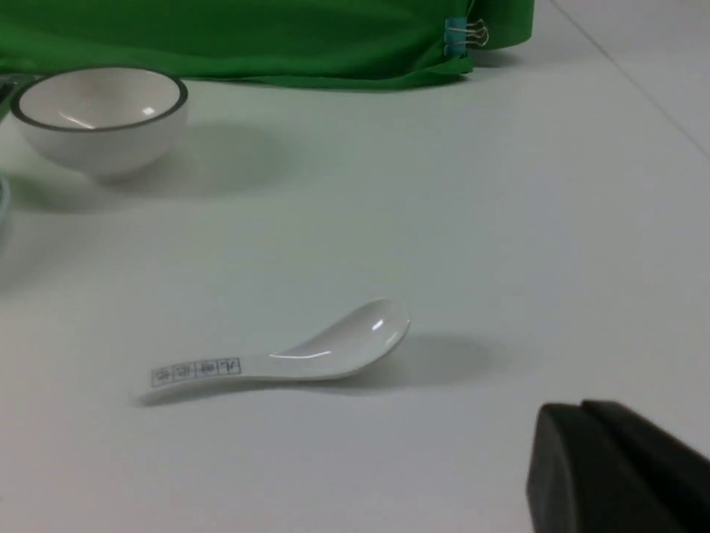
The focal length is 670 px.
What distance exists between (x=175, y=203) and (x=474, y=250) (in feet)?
0.655

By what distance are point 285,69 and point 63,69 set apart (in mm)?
201

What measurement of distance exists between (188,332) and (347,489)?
0.408 ft

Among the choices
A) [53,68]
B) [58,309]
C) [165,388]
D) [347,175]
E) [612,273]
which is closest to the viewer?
[165,388]

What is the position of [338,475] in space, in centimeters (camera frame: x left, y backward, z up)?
(0.7, -28.1, -8.8)

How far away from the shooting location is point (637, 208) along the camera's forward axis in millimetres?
473

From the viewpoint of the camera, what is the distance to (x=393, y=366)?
1.097ft

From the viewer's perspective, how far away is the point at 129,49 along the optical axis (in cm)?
61.2

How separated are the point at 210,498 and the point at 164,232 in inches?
7.86

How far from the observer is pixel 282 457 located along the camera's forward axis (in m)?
0.286

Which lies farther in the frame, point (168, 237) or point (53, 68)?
point (53, 68)

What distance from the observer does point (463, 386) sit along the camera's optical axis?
32.6 centimetres

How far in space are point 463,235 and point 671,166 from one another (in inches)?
8.08

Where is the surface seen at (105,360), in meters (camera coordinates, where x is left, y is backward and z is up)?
(0.122, -0.326, -0.046)

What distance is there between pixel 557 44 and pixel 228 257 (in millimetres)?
526

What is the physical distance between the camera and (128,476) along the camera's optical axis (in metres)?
0.274

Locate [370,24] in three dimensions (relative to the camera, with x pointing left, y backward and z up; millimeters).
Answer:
(-14, -617, 220)

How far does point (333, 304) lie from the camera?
1.218 ft

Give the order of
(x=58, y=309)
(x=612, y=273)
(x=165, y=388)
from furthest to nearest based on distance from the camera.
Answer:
(x=612, y=273) → (x=58, y=309) → (x=165, y=388)

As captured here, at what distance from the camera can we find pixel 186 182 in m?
0.472

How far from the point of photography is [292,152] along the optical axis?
0.517 m
